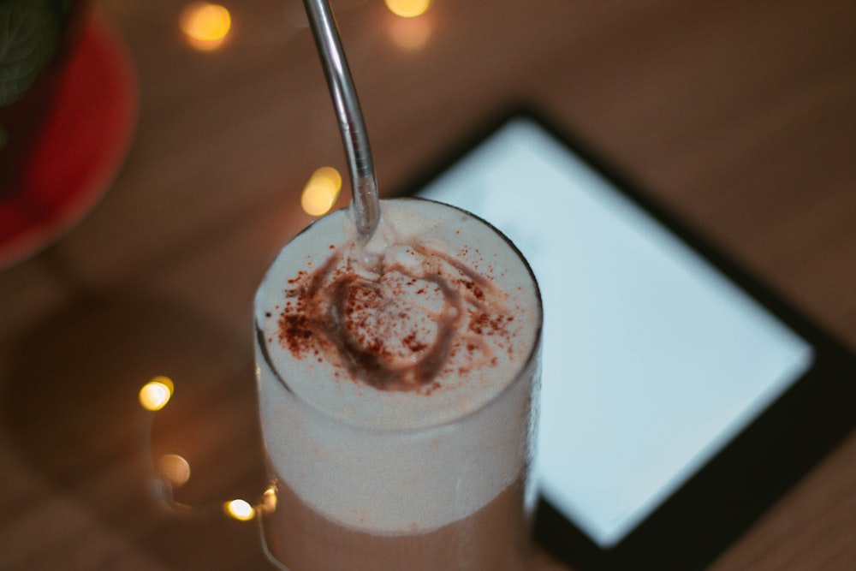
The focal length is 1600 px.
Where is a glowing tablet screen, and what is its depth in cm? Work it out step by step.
Location: (621, 331)
Endpoints: (512, 122), (693, 472)
Apparent span = sqrt((693 - 512)^2 + (472 - 122)^2) = 394 px
True span: about 12.9 cm
Distance from the camera = focal length * true span / apparent span = 1600 * 12.9 / 394 = 52.4 cm
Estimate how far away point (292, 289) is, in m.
0.390
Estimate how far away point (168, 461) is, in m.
0.489
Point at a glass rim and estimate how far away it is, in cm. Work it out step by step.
Location: (430, 427)
Endpoints: (258, 353), (543, 322)
Apparent span = sqrt((543 - 258)^2 + (353 - 322)^2) = 287 px
True span: about 6.7 cm
Distance from the camera = focal length * true span / apparent span = 1600 * 6.7 / 287 = 37.4 cm
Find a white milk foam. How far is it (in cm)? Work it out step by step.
Location: (399, 428)
Endpoints: (373, 531), (432, 202)
Apparent span = sqrt((432 - 373)^2 + (531 - 202)^2) = 334 px
True span: about 8.0 cm
Distance from the camera = focal length * true span / apparent span = 1600 * 8.0 / 334 = 38.3 cm
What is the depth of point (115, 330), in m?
0.518
